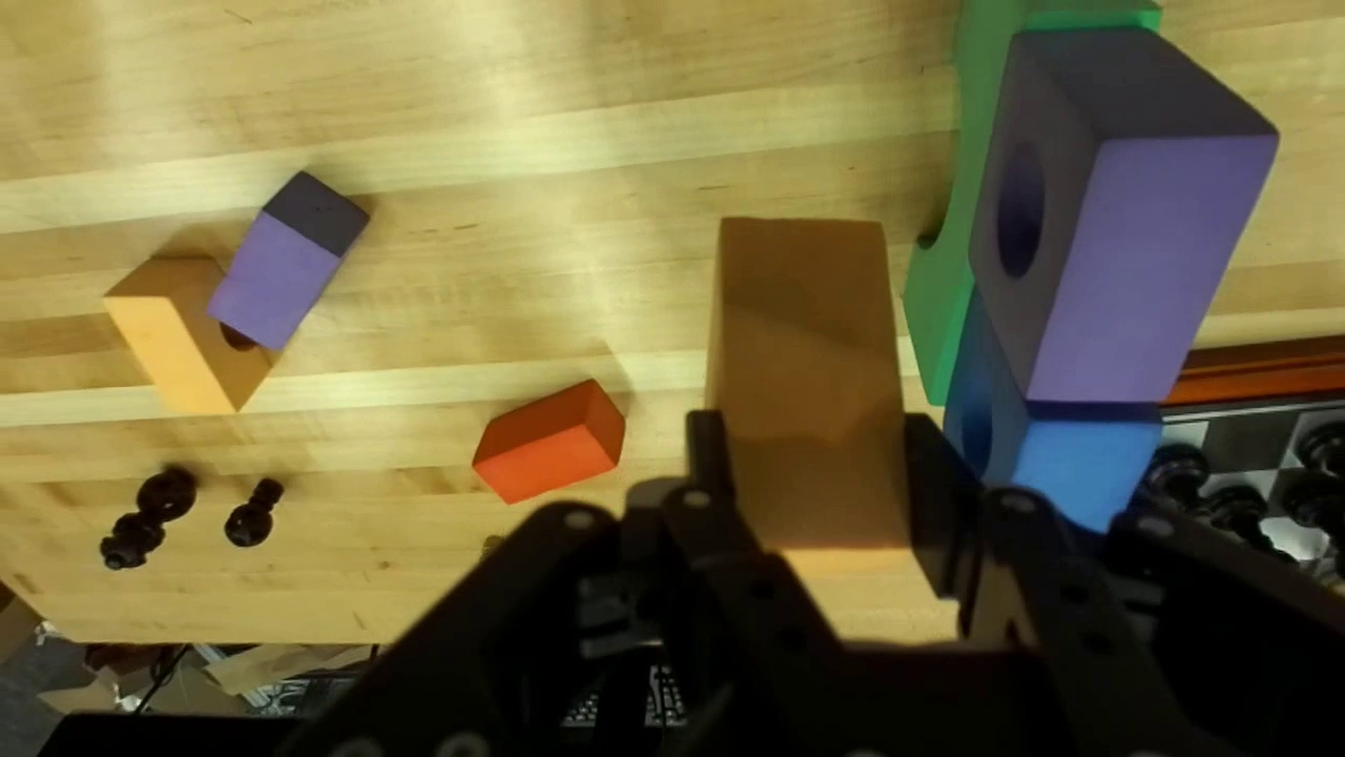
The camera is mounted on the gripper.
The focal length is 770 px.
[request] If the arm is centered on the blue block at (x=1057, y=448) and needs to be centered on the light-orange block at (x=549, y=445), does it move right or left in the camera view?
A. right B. left
[reply] B.
[request] From the camera's view, to catch the light-orange block at (x=549, y=445) before it topples sideways into the purple block at (x=1132, y=148), put the support on its right or left side?
A. left B. right
[reply] B.
[request] Stitching this image onto the left end of a panorama, would the blue block at (x=1057, y=448) sit nearer the stitch line than the far edge?
A. no B. yes
[reply] B.
[request] A laser rangefinder at the camera fires one pulse that strikes both the light-orange block at (x=549, y=445) and the blue block at (x=1057, y=448). Does the reflection off the light-orange block at (x=549, y=445) come back earlier?
A. no B. yes
[reply] A.
[request] If you slide a card upward over the picture from the bottom, which of the blue block at (x=1057, y=448) or the purple block at (x=1132, y=148) disappears sooner?
A. the blue block B. the purple block
[reply] A.
